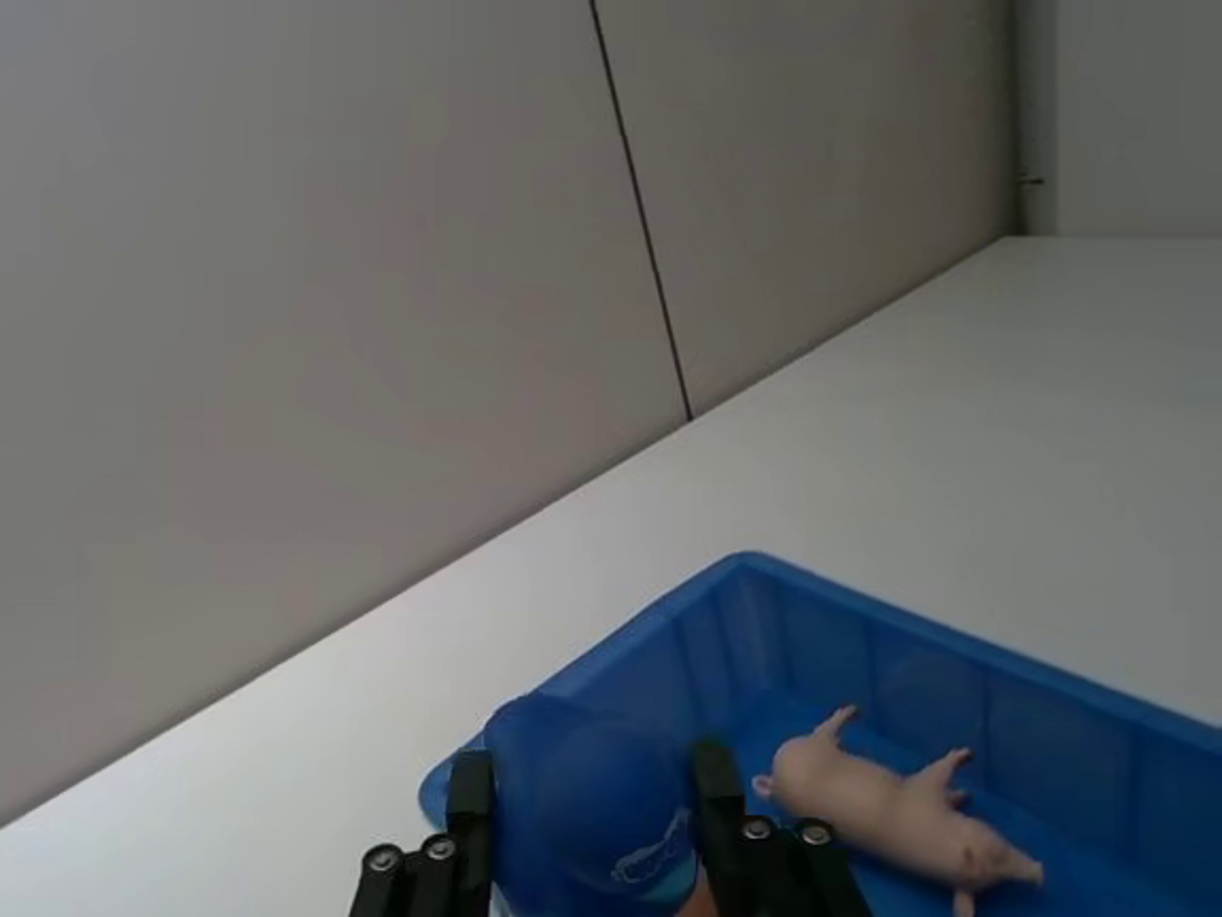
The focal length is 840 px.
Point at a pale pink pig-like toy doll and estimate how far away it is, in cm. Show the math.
Pixel: (898, 818)
Endpoints: (881, 856), (950, 752)
Apparent span = √((950 − 881)² + (856 − 752)²) = 125 px
Real span ≈ 4.5 cm
Distance from the camera = focal length × real span ÷ apparent span = 840 × 4.5 ÷ 125 = 30.2 cm
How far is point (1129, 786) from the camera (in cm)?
25.5
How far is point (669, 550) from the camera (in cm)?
51.5
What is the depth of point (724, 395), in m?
0.70
